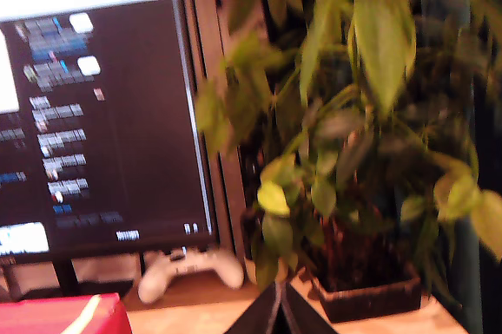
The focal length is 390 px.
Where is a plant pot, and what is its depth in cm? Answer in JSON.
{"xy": [399, 297], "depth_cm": 48.1}
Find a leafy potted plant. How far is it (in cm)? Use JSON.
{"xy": [350, 114], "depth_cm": 42.9}
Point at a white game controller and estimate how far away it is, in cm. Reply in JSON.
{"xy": [219, 260], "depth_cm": 61.7}
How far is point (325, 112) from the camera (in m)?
0.443
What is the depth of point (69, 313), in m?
0.364
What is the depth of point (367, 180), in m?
0.470
